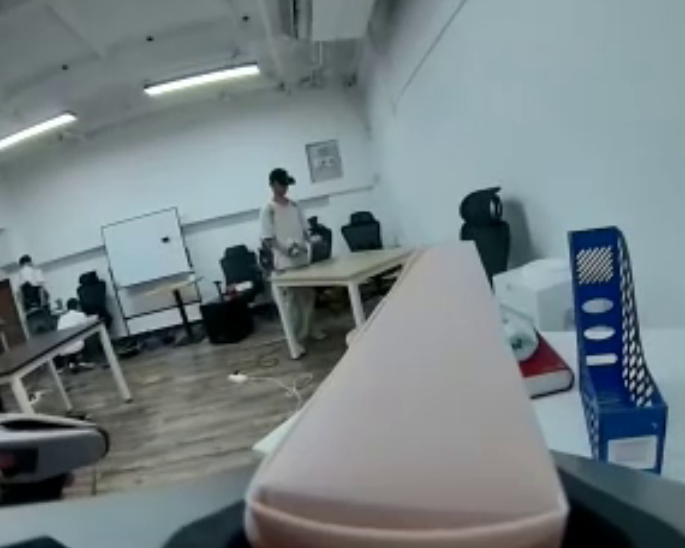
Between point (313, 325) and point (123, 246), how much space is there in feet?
10.87

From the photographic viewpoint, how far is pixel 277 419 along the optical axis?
234.7 centimetres

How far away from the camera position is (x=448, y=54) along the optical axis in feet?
6.15

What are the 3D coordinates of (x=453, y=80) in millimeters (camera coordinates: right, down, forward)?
(604, -1146, 1905)

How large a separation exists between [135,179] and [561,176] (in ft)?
18.74

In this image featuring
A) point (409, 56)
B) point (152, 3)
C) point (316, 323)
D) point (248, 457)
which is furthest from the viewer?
point (316, 323)

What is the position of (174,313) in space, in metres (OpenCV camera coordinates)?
(-2.527, 0.585, 5.454)

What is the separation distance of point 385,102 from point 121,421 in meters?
3.87

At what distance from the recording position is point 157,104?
488.7cm

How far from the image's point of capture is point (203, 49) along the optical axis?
3.96 metres

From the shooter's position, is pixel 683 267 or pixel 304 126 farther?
pixel 304 126

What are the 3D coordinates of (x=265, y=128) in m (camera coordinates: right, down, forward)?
(-1.168, -2.082, 5.179)

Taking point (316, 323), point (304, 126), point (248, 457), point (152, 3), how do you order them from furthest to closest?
point (304, 126) > point (316, 323) > point (152, 3) > point (248, 457)

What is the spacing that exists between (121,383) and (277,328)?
1.83 m

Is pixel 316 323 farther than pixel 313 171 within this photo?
No

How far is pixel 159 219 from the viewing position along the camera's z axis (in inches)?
205.51

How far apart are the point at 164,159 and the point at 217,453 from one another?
4485 millimetres

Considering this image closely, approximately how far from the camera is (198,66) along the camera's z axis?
4.16 m

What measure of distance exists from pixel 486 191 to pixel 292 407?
188.0 cm

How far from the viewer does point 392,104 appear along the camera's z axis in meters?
3.39

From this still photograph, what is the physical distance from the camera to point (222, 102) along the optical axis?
16.654 feet

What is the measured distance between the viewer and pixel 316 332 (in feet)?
12.46

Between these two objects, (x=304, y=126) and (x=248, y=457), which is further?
(x=304, y=126)
